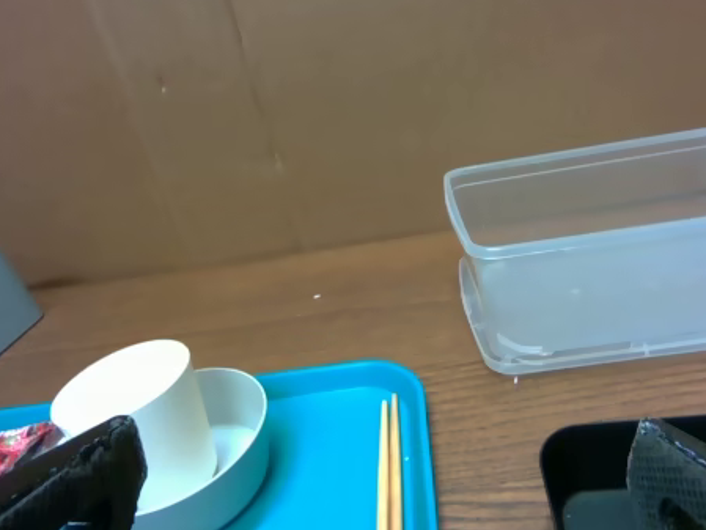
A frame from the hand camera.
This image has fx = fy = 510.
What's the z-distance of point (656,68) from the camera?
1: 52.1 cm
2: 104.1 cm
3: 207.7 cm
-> 1
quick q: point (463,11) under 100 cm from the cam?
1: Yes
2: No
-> 1
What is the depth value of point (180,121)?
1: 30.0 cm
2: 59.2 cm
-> 2
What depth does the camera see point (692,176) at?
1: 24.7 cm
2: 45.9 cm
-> 2
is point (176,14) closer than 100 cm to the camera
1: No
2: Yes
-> 2
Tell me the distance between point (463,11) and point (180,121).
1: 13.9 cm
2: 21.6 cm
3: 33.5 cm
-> 3
